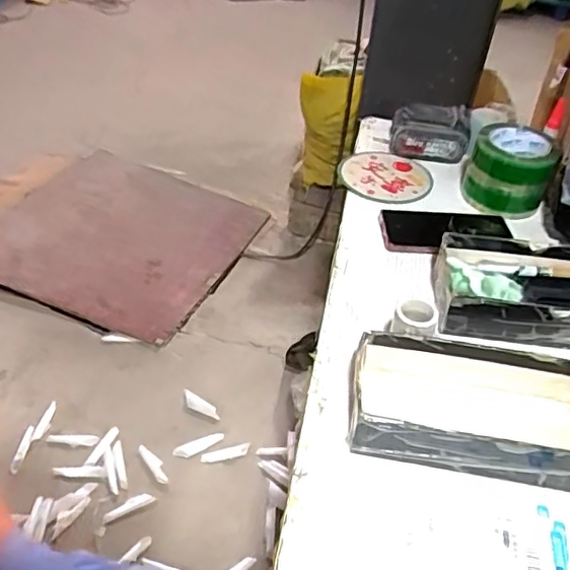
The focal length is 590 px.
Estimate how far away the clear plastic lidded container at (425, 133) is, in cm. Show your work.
Edge pixels: (389, 133), (470, 133)
Real size ≈ 12.4 cm
Size in pixels = 470 - 389 = 81 px
Distance from the camera = focal length × real size / size in pixels = 590 × 12.4 / 81 = 90.3 cm
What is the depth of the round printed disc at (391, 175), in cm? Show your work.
Edge pixels: (339, 165), (430, 191)
Real size ≈ 13.9 cm
Size in pixels = √((430 - 339)² + (191 - 165)²) = 95 px
Distance from the camera = focal length × real size / size in pixels = 590 × 13.9 / 95 = 86.3 cm
